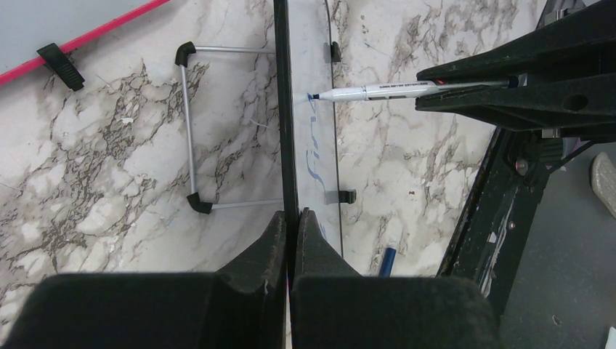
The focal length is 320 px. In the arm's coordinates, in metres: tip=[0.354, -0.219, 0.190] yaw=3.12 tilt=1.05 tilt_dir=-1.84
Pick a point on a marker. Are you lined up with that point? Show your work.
Marker: pixel (404, 90)
Where the gripper would land if lowered straight down: (231, 217)
Offset right in the picture ≈ 0.075 m
Offset up in the picture ≈ 0.079 m
Picture right, in the arm's axes = (cos(yaw), sin(yaw)) = (cos(3.12), sin(3.12)) = (-1.000, 0.022)
Picture up, in the arm's axes = (-sin(yaw), cos(yaw)) = (-0.022, -1.000)
Move = offset right · picture right + offset up · picture up = 0.075 · (-1.000, 0.022) + 0.079 · (-0.022, -1.000) = (-0.077, -0.077) m
Target = tip + move = (0.354, -0.219) + (-0.077, -0.077) = (0.277, -0.296) m
Length of the move = √((-0.077)² + (-0.077)²) = 0.109 m
Lined up (within 0.02 m)? 0.109 ≥ 0.02, so no
